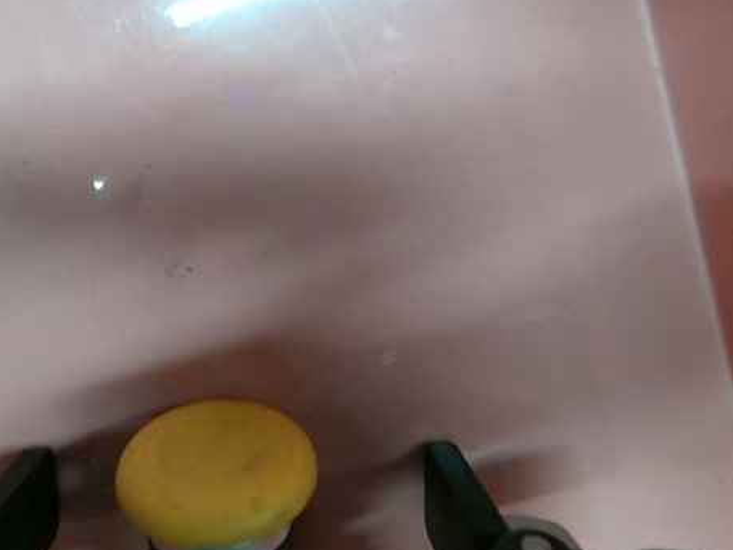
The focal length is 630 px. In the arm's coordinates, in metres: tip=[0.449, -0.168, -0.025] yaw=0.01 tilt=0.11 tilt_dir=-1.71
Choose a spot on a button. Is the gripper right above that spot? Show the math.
Button: at (218, 476)
Spot straight below the gripper: (243, 455)
Offset right in the image ≈ -0.002 m
Offset up in the image ≈ 0.018 m (as if seen from straight overhead; perspective puts the point's pixel below the landing spot)
Image right, in the arm's axes = (cos(yaw), sin(yaw)) = (cos(0.01), sin(0.01)) = (1.000, 0.010)
Image up, in the arm's axes = (-sin(yaw), cos(yaw)) = (-0.010, 1.000)
Move = offset right × image right + offset up × image up = -0.002 × (1.000, 0.010) + 0.018 × (-0.010, 1.000) = (-0.002, 0.018) m
Goal = tip + move = (0.449, -0.168) + (-0.002, 0.018) = (0.447, -0.150) m
Length of the move = √((-0.002)² + 0.018²) = 0.018 m
Lined up (within 0.02 m)? 0.018 < 0.02, so yes
